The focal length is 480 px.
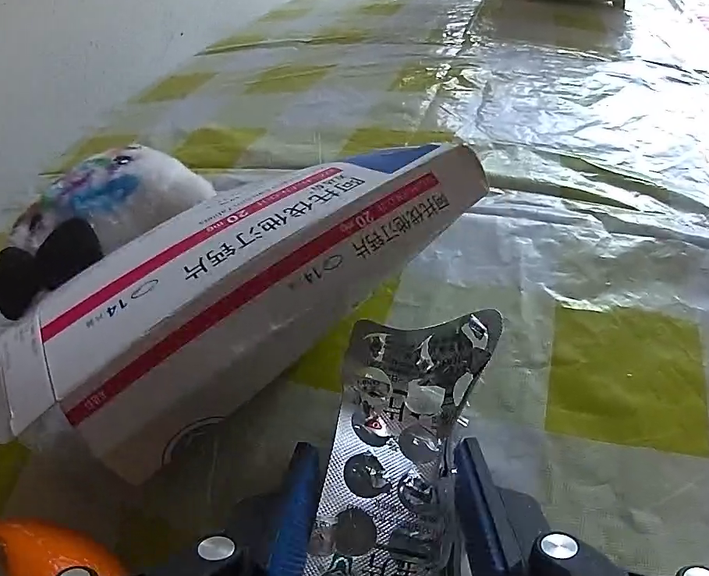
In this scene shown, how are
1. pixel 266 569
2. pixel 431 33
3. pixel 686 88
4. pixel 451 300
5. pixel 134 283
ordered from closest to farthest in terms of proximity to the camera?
pixel 266 569 < pixel 134 283 < pixel 451 300 < pixel 686 88 < pixel 431 33

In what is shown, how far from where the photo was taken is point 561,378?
137 millimetres

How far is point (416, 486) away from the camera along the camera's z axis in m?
0.11

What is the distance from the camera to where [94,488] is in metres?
0.13

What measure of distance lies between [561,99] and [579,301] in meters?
0.18

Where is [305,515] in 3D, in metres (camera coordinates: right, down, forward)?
(-0.011, 0.048, 0.093)

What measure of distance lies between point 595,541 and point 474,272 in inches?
4.09

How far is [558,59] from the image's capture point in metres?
0.33

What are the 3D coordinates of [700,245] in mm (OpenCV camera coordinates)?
(149, -23, 169)

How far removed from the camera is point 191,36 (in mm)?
685

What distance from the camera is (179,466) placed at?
0.13 m

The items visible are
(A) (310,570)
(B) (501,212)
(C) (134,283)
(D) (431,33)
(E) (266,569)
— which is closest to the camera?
(E) (266,569)

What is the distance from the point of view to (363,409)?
121mm

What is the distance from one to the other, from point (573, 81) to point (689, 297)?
0.21 m

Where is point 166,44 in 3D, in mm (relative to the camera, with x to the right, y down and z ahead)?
(-295, -387, 640)

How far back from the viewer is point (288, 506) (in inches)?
3.52

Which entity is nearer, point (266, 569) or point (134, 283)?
point (266, 569)

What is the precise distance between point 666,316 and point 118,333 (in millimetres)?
175

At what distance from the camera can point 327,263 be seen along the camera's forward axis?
12.2 centimetres

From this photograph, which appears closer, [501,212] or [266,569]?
[266,569]

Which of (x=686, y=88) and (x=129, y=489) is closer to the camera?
(x=129, y=489)

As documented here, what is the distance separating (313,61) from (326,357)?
29.8cm

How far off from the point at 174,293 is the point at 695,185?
0.24m
